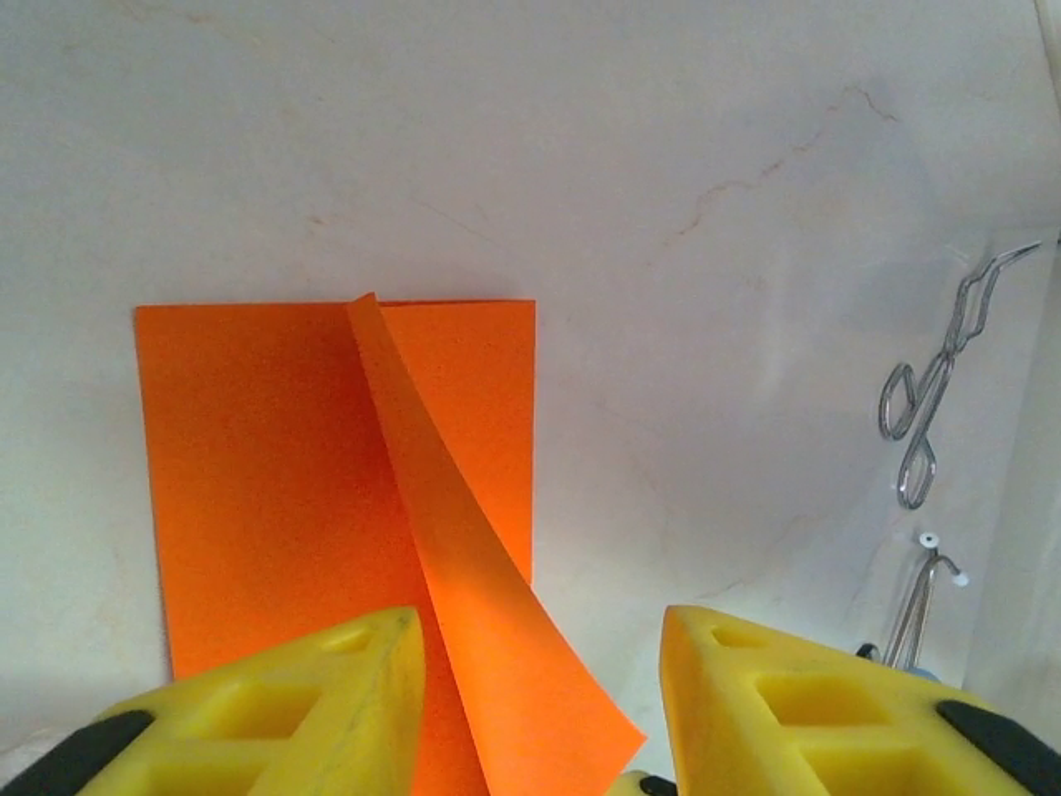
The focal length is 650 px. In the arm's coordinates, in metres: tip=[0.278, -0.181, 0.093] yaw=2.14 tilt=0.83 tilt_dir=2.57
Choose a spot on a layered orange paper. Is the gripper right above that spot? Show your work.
Layered orange paper: pixel (340, 448)
Spot straight below the gripper: (306, 521)
Error right in the image ≈ 0.009 m
Error up in the image ≈ 0.016 m
Image right, in the arm's axes = (cos(yaw), sin(yaw)) = (cos(2.14), sin(2.14)) = (-0.539, 0.842)
Image up, in the arm's axes = (-sin(yaw), cos(yaw)) = (-0.842, -0.539)
Move = error right · image right + error up · image up = 0.009 · (-0.539, 0.842) + 0.016 · (-0.842, -0.539) = (-0.018, -0.001) m
Goal = tip + move = (0.278, -0.181) + (-0.018, -0.001) = (0.260, -0.182) m
Length of the move = √((-0.018)² + (-0.001)²) = 0.018 m
Lined up (within 0.02 m)? 0.018 < 0.02, so yes
